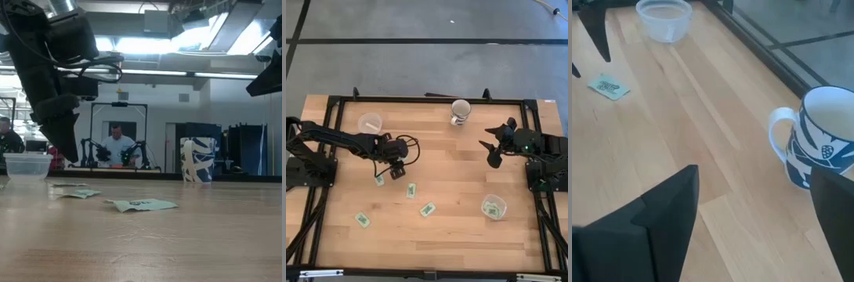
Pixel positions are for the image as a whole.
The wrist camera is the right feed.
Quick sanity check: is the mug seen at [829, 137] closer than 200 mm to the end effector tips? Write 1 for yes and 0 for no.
1
